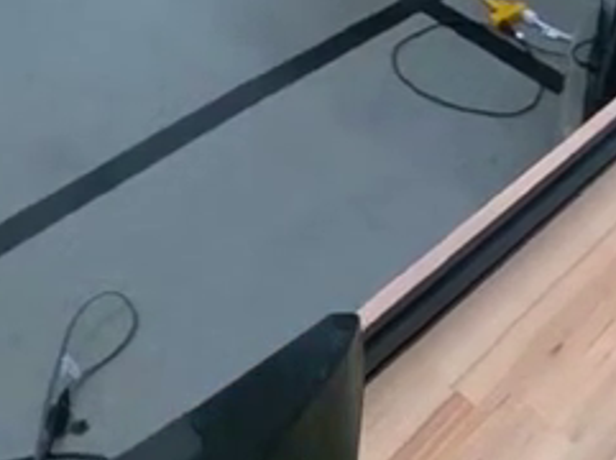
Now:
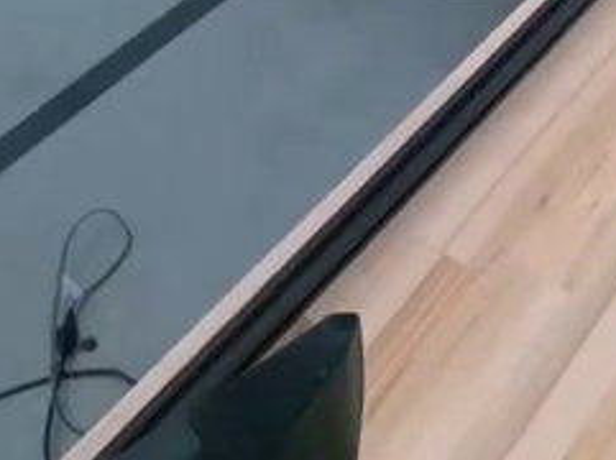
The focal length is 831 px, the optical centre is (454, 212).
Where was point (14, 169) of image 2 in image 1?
[33, 242]
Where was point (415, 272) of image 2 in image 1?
[426, 405]
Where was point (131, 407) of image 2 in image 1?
out of view
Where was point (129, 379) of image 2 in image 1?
out of view
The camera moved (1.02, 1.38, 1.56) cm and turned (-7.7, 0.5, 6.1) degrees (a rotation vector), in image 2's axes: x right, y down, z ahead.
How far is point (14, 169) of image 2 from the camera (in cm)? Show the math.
In image 1: (33, 242)
Lens distortion: small
Without the rotation = (33, 242) rotated by (7.7, -0.5, -6.1) degrees = (23, 175)
Disparity in x = 23 - 14 = 9 px, too small to triangulate
Depth by eye ~ 153.9 cm
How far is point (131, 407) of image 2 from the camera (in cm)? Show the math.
In image 1: out of view, so can't triangulate
Depth by eye ~ 41.1 cm
